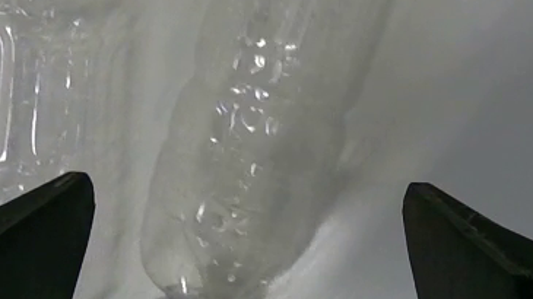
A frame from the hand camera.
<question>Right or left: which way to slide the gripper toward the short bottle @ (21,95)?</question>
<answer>left</answer>
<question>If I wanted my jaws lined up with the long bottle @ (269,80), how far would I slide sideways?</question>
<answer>right by 6 mm</answer>
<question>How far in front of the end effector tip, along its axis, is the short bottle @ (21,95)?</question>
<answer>114 mm</answer>
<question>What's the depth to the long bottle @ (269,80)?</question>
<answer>262 mm</answer>
